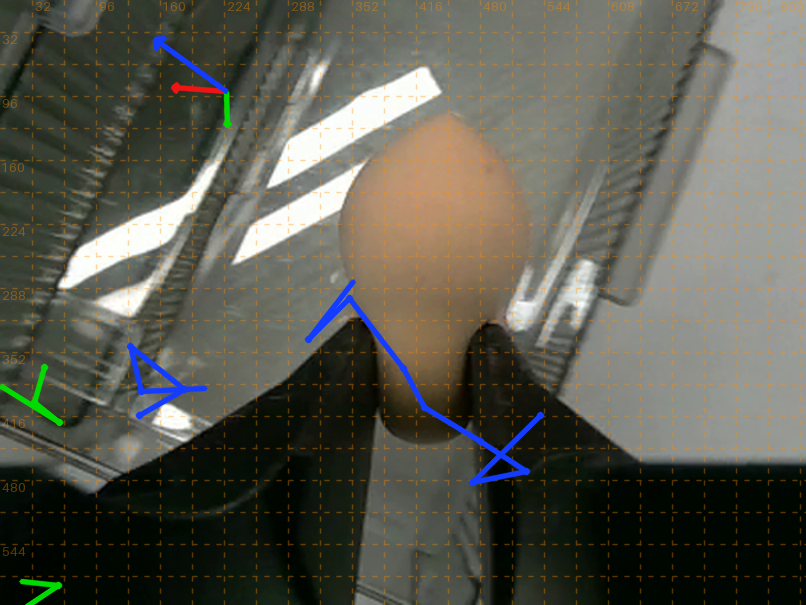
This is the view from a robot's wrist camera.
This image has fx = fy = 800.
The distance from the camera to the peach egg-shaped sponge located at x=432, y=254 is 125mm.
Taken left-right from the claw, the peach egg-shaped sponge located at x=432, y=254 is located 2mm right.
